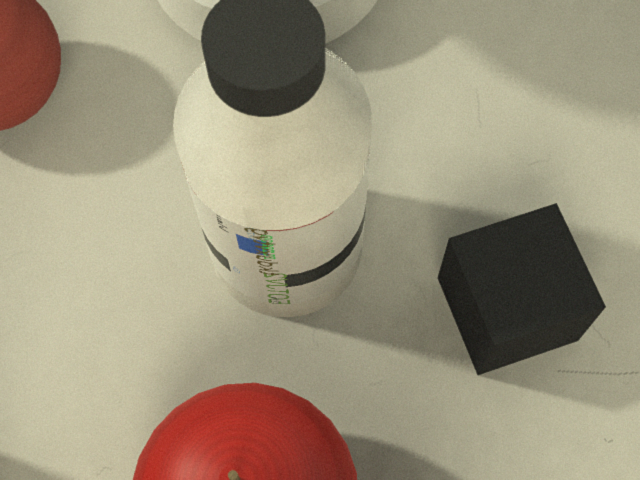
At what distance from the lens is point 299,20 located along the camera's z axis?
0.24 m

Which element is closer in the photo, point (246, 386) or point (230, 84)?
point (230, 84)

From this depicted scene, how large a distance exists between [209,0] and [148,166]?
2.60 inches

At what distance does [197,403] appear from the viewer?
291 millimetres

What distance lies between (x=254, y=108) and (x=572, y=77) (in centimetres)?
19.0

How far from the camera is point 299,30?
0.24m

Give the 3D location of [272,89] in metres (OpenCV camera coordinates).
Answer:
(-0.011, -0.035, 0.234)

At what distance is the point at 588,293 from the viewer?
317mm

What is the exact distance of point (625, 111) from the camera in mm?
385

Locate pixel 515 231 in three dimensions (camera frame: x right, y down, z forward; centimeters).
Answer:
(6.4, -0.3, 32.5)

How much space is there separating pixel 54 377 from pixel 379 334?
11.5 centimetres

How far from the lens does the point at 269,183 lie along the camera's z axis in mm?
262

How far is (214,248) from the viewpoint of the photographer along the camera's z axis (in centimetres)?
31.9

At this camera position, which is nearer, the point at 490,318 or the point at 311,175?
the point at 311,175

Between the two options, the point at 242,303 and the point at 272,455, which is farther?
the point at 242,303

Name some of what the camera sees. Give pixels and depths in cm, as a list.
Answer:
- cube (518, 288): 31.7 cm

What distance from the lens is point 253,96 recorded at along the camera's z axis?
0.24 m

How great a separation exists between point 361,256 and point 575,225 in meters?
0.08
